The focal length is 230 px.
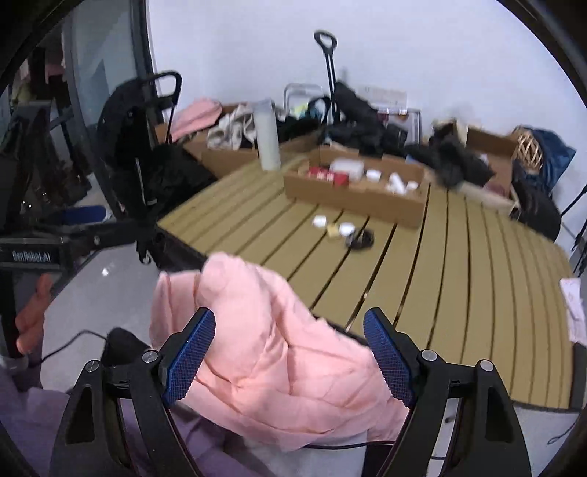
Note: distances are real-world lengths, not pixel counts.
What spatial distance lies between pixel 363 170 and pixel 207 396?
0.594 metres

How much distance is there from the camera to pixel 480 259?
33.1 cm

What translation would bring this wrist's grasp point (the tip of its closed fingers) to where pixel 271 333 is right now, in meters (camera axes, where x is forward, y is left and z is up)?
(0.083, 0.019, -0.047)

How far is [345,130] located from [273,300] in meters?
0.746

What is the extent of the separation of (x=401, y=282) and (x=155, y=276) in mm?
1155

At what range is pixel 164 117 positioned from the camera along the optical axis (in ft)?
4.289

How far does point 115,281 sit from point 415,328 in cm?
145.2

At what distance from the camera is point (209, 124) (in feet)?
4.066

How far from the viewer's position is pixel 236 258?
0.889ft

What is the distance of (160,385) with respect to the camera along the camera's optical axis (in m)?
0.060

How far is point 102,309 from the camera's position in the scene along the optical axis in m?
0.903

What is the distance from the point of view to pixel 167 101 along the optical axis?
30.10 inches

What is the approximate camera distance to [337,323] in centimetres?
28.7

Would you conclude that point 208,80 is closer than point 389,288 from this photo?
No

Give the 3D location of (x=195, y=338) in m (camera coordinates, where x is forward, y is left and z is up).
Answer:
(0.090, 0.043, -0.041)

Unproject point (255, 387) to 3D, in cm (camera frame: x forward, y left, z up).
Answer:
(17.7, 3.1, -12.7)

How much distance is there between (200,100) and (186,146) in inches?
17.34

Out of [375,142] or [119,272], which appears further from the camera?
[119,272]

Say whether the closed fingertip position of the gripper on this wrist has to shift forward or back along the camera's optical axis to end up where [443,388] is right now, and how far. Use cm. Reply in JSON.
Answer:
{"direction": "back", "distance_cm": 7.8}

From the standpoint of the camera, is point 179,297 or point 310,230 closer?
point 179,297

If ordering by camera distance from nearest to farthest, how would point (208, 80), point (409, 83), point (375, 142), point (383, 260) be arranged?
1. point (383, 260)
2. point (375, 142)
3. point (409, 83)
4. point (208, 80)

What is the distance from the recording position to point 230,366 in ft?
0.611

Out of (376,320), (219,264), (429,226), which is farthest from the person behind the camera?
(429,226)

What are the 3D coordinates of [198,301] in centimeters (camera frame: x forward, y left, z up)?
(26.0, 11.3, -6.6)

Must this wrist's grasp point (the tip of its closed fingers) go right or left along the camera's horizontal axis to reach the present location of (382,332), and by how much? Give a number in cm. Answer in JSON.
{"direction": "right", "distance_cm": 4.1}

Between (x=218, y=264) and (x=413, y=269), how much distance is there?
311 millimetres

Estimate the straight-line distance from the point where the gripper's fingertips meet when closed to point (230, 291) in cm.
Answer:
12.1
